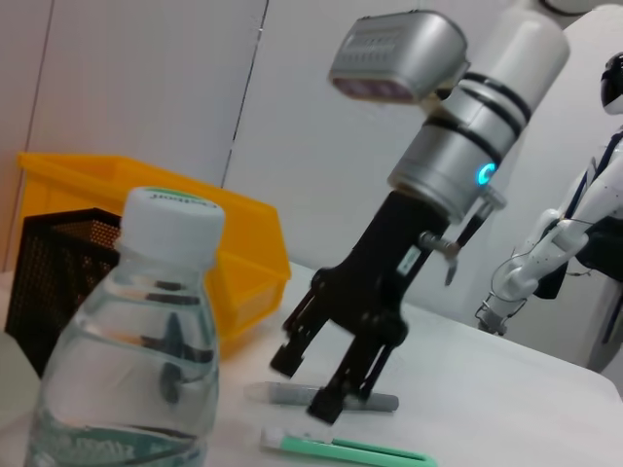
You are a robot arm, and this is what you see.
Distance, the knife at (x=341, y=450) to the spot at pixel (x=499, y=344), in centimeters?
40.3
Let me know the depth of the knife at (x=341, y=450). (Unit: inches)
15.9
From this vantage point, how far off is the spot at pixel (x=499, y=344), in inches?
29.2
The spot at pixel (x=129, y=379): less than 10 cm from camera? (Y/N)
N.
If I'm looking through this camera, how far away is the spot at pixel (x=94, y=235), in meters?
0.423
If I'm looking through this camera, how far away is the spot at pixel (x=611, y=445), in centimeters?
54.5
